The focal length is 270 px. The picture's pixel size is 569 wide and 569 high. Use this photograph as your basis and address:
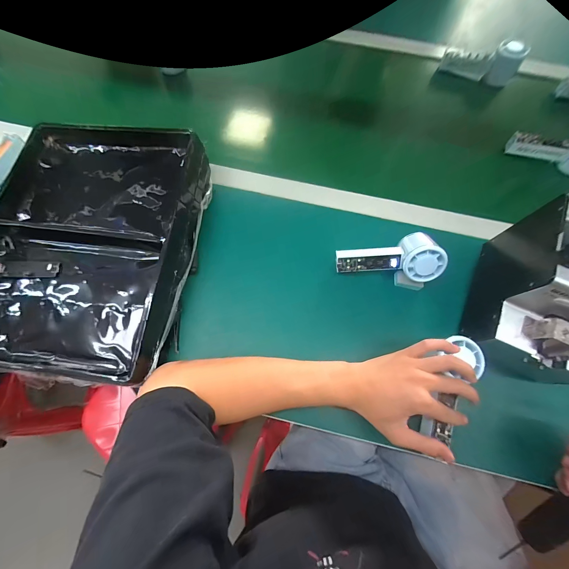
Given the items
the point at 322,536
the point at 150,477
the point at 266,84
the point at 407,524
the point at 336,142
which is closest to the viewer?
the point at 150,477

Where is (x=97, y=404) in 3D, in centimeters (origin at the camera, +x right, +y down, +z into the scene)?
(-42.9, 27.5, 61.4)

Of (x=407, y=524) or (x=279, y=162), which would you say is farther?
(x=279, y=162)

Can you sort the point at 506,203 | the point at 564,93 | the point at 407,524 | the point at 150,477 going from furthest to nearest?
the point at 506,203 > the point at 564,93 > the point at 407,524 > the point at 150,477

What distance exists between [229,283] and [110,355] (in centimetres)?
18.8

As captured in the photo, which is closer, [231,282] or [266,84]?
[231,282]

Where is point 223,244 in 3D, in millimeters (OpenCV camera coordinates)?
(-100, -67, 440)

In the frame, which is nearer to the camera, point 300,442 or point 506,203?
point 300,442

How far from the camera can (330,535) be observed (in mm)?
324

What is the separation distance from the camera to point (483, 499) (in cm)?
87.8

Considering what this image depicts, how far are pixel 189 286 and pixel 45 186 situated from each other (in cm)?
29.9

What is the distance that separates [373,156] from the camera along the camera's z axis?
132.8 cm

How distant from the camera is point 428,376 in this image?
1.018ft

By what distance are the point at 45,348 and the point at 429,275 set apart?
0.526 meters

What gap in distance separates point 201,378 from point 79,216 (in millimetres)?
320

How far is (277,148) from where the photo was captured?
6.909 ft

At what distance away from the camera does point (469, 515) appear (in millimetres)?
879

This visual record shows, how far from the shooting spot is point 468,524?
0.874 metres

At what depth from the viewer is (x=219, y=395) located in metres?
0.309

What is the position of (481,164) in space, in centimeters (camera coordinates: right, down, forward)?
(56.3, -34.1, 76.2)

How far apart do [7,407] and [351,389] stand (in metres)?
0.874

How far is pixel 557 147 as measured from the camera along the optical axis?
1.637 ft

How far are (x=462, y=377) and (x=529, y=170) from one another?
560 mm
